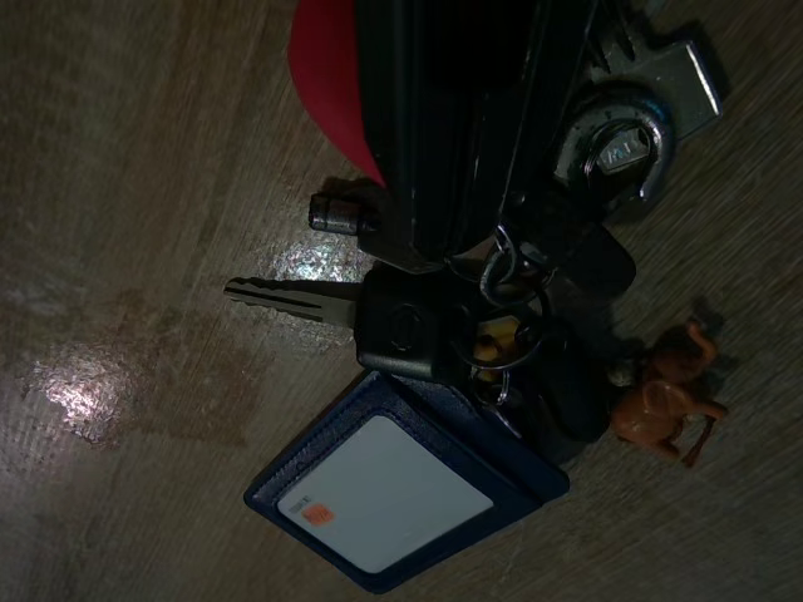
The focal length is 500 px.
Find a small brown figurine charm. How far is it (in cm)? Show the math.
Position in the image: (650, 413)
Opposite edges: (646, 448), (713, 343)
Size in pixels = sqrt((713 - 646)^2 + (448 - 343)^2) = 125 px
Real size ≈ 3.3 cm
Distance from the camera = focal length * real size / size in pixels = 500 * 3.3 / 125 = 13.2 cm
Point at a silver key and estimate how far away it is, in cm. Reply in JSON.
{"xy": [319, 301], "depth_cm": 13.8}
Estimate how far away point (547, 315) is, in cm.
12.4
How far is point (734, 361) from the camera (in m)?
0.13
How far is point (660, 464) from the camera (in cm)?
15.4
